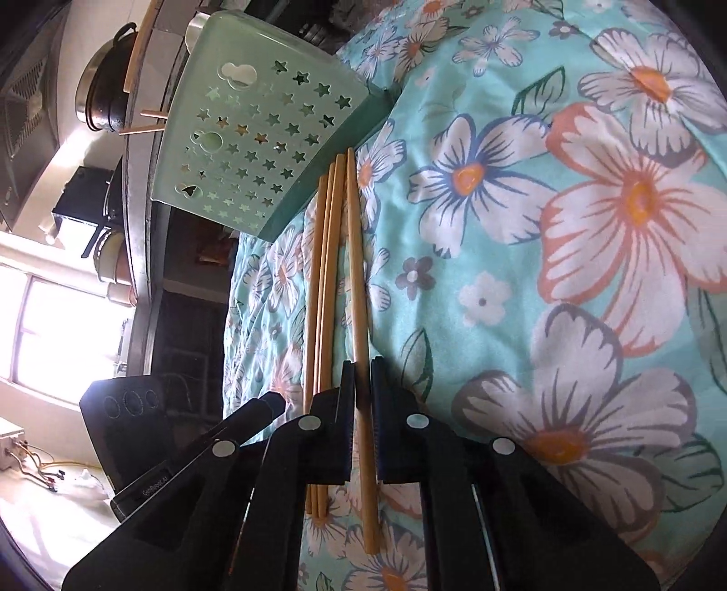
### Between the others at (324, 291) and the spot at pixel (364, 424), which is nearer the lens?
Going with the spot at pixel (364, 424).

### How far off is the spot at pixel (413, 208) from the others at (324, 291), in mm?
71 mm or so.

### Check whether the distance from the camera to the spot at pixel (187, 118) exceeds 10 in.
no

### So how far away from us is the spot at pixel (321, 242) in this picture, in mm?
About 182 mm.

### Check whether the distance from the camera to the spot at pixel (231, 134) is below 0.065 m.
no

